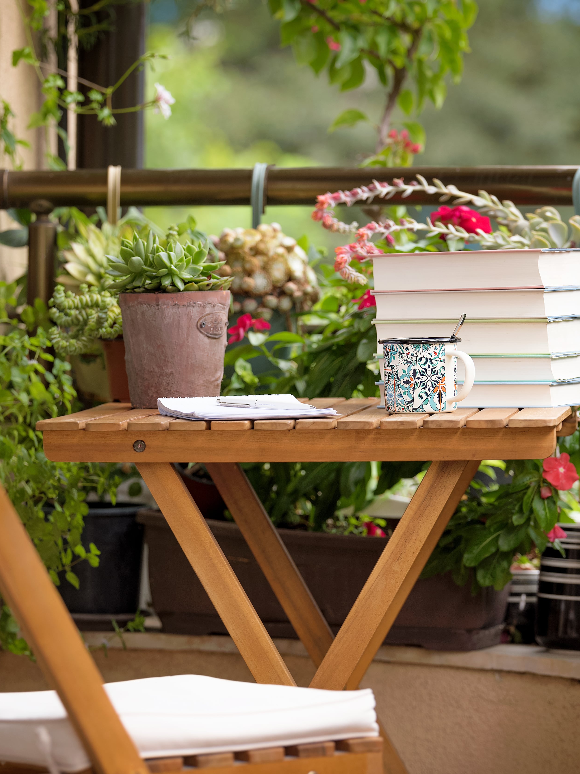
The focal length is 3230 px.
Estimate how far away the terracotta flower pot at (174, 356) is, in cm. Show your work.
Edge pixels: (155, 293), (155, 409)
Actual size ≈ 12.9 cm
Size in pixels = 409 - 293 = 116 px
Depth = focal length × actual size / size in pixels = 3230 × 12.9 / 116 = 359.2 cm
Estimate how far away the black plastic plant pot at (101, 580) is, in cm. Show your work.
Edge pixels: (100, 502), (100, 614)
Actual size ≈ 14.1 cm
Size in pixels = 614 - 502 = 112 px
Depth = focal length × actual size / size in pixels = 3230 × 14.1 / 112 = 406.6 cm
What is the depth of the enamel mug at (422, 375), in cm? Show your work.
Edge pixels: (381, 375), (474, 375)
Actual size ≈ 10.0 cm
Size in pixels = 474 - 381 = 93 px
Depth = focal length × actual size / size in pixels = 3230 × 10.0 / 93 = 347.3 cm
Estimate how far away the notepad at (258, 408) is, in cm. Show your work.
Edge pixels: (162, 414), (332, 409)
Actual size ≈ 18.3 cm
Size in pixels = √((332 - 162)² + (414 - 409)²) = 170 px
Depth = focal length × actual size / size in pixels = 3230 × 18.3 / 170 = 347.7 cm
